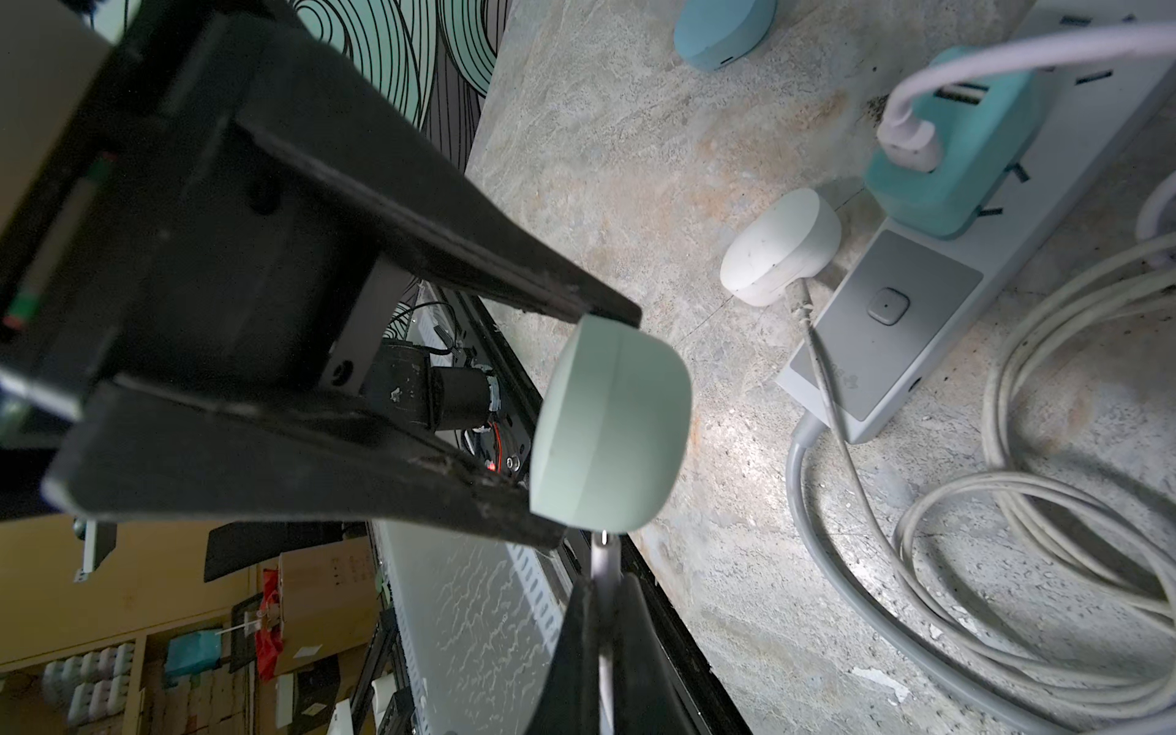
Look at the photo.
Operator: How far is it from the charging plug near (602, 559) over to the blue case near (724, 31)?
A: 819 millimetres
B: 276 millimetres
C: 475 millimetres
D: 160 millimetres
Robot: B
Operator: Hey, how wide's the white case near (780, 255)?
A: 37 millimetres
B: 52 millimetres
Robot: A
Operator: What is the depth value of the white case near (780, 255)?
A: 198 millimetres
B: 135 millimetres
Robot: A
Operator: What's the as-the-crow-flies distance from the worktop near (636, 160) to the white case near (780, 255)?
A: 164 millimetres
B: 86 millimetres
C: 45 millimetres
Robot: A
